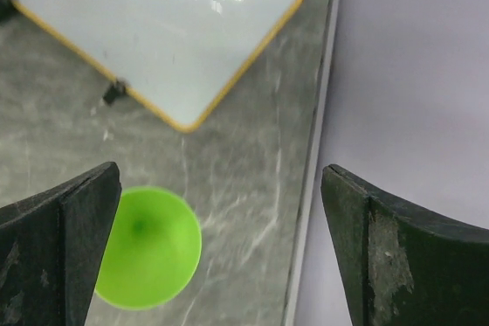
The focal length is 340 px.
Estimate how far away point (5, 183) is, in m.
0.363
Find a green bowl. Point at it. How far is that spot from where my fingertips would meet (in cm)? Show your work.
Where the fingertips would meet: at (226, 166), depth: about 14.9 cm
Green bowl: at (154, 246), depth: about 30.9 cm
Forward = object depth - fingertip depth = 30.9 - 14.9 = 16.0 cm
Right of the fingertips: about -6.9 cm
Down from the fingertips: about 9.0 cm
Distance = sqrt(forward^2 + right^2 + down^2) = sqrt(16.0^2 + (-6.9)^2 + 9.0^2) = 19.6 cm
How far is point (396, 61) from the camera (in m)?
0.414
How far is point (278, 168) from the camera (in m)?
0.460
